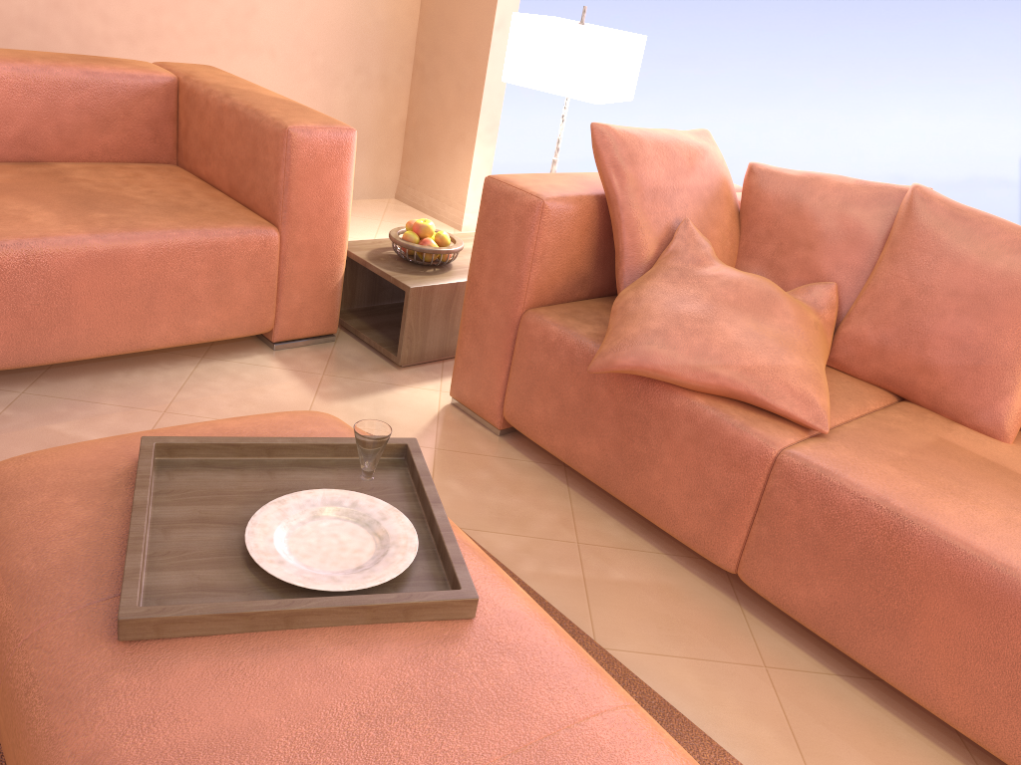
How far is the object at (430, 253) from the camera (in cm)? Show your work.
Edge pixels: (389, 237), (463, 247)
Physical size ≈ 23.5 cm
Apparent size = sqrt((463 - 389)^2 + (247 - 237)^2) = 75 px
Focal length ≈ 880 px
Depth = focal length * physical size / apparent size = 880 * 23.5 / 75 = 275.7 cm
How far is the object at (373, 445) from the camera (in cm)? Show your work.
Edge pixels: (361, 419), (372, 479)
Physical size ≈ 9.7 cm
Apparent size = sqrt((372 - 361)^2 + (479 - 419)^2) = 61 px
Depth = focal length * physical size / apparent size = 880 * 9.7 / 61 = 139.9 cm
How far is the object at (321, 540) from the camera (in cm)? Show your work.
Edge pixels: (245, 540), (418, 540)
Physical size ≈ 24.5 cm
Apparent size = 418 - 245 = 173 px
Depth = focal length * physical size / apparent size = 880 * 24.5 / 173 = 124.6 cm
